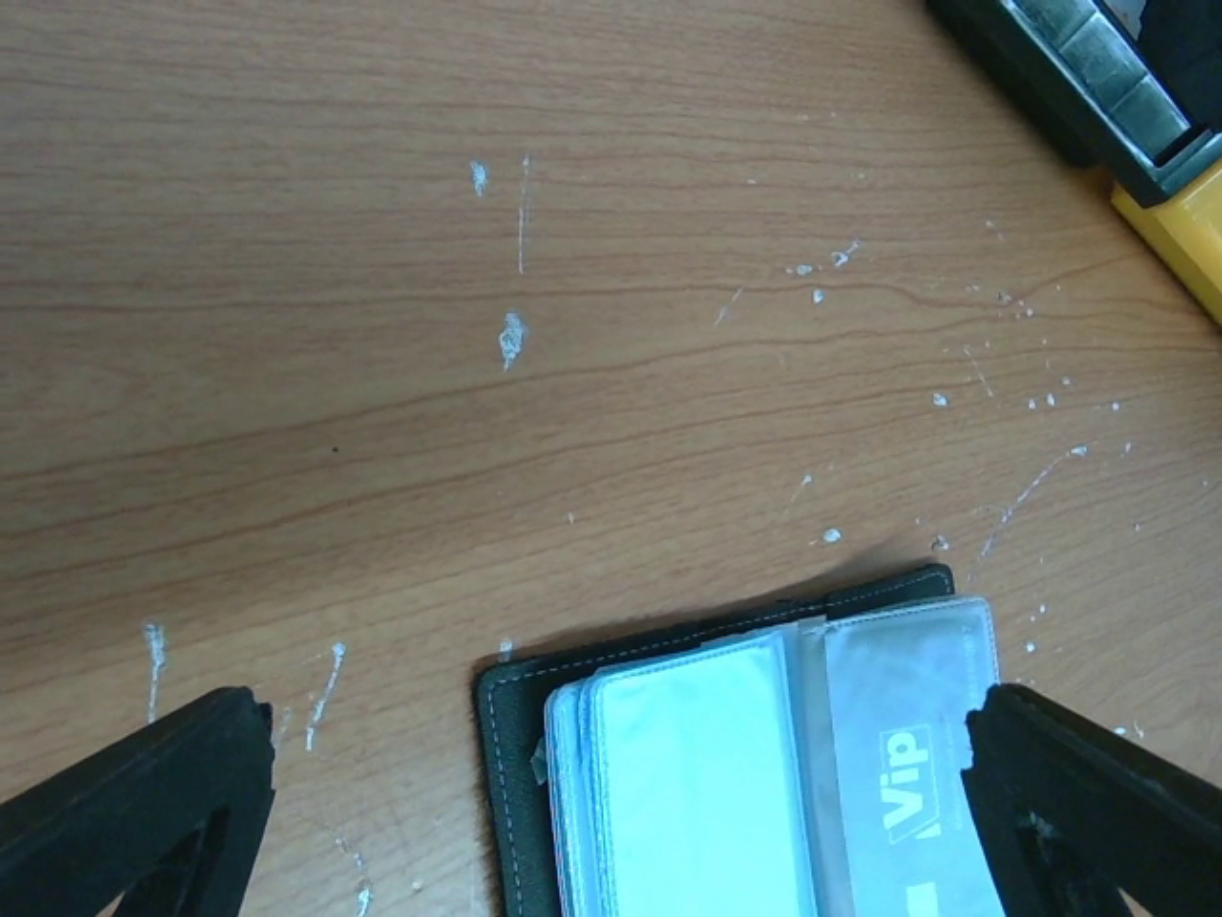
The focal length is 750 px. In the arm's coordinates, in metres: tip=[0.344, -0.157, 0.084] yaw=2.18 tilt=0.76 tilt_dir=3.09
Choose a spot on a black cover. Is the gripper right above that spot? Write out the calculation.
Black cover: at (510, 688)
Spot straight below the gripper: (441, 669)
Offset right in the image: about 0.014 m
Offset up in the image: about -0.005 m
Image right, in the arm's axes = (cos(yaw), sin(yaw)) = (cos(2.18), sin(2.18)) = (-0.572, 0.820)
Image up, in the arm's axes = (-sin(yaw), cos(yaw)) = (-0.820, -0.572)
Move = offset right * image right + offset up * image up = 0.014 * (-0.572, 0.820) + (-0.005) * (-0.820, -0.572) = (-0.004, 0.014) m
Target = tip + move = (0.344, -0.157) + (-0.004, 0.014) = (0.340, -0.143) m
Length of the move = sqrt((-0.004)^2 + 0.014^2) = 0.015 m
Lined up (within 0.02 m)? 0.015 < 0.02, so yes
